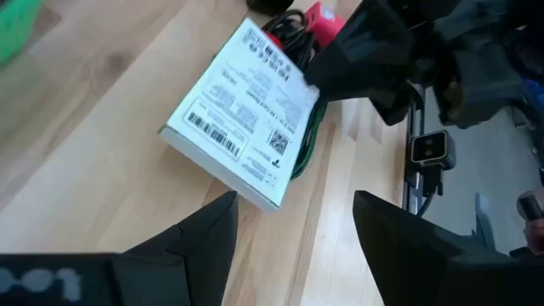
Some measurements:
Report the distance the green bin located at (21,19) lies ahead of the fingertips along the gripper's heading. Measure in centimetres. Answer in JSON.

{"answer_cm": 3.4}

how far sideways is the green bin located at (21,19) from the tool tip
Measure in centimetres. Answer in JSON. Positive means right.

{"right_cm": -11.9}

